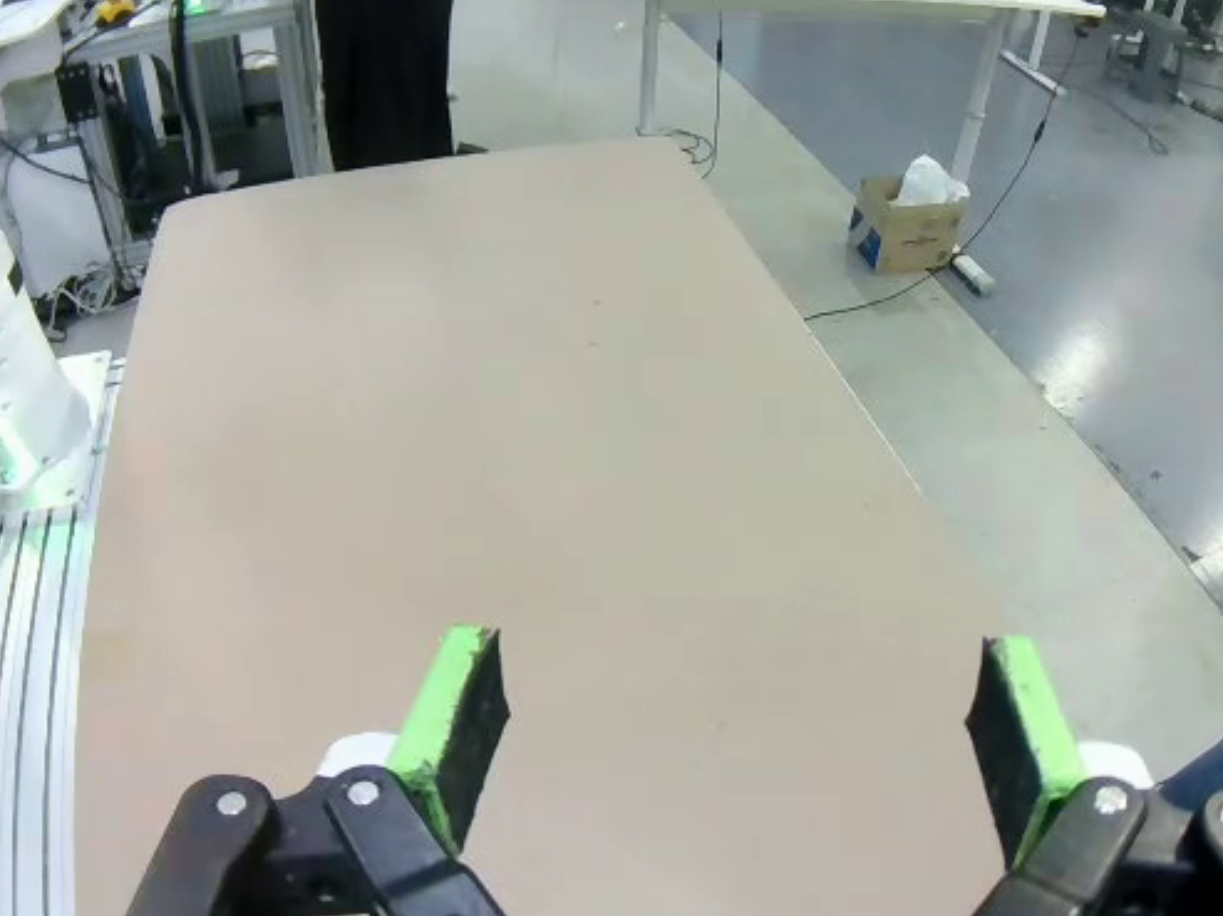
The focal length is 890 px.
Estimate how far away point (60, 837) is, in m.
0.501
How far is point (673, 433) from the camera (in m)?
0.680
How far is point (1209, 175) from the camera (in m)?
3.489
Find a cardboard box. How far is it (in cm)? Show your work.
Pixel: (899, 239)
Edge pixels: (855, 214), (954, 245)
Size in pixels = √((954 − 855)² + (245 − 214)²) = 104 px
Actual size ≈ 31.9 cm
Depth = focal length × actual size / size in pixels = 890 × 31.9 / 104 = 273.0 cm
